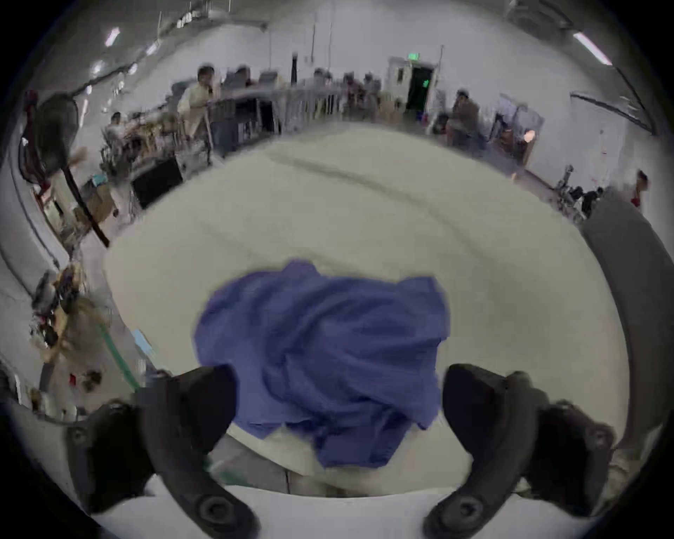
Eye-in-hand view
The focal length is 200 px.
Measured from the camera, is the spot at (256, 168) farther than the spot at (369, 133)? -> Nope.
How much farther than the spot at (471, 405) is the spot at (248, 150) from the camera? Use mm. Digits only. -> 524
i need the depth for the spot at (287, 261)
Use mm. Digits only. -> 284
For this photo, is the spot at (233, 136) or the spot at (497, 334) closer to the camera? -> spot at (497, 334)
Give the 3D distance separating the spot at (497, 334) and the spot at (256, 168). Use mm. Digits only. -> 658
